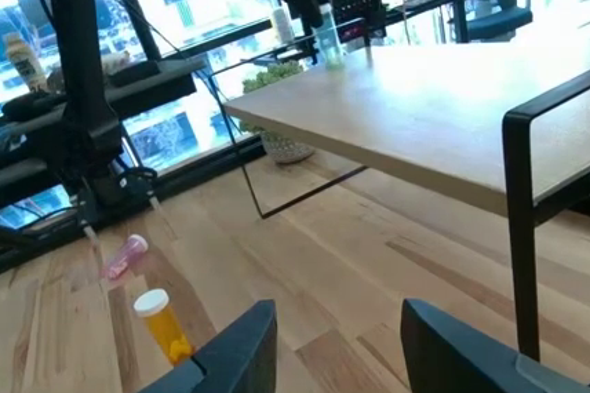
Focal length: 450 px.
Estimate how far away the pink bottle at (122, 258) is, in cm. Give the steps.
Real size ≈ 6.3 cm
Endpoints: (105, 276), (142, 239)
Apparent size = √((142 − 105)² + (276 − 239)²) = 52 px
Distance = focal length × real size / apparent size = 450 × 6.3 / 52 = 54.5 cm
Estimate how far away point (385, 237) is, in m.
0.441
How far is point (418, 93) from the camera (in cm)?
31.0
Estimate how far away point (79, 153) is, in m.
0.649
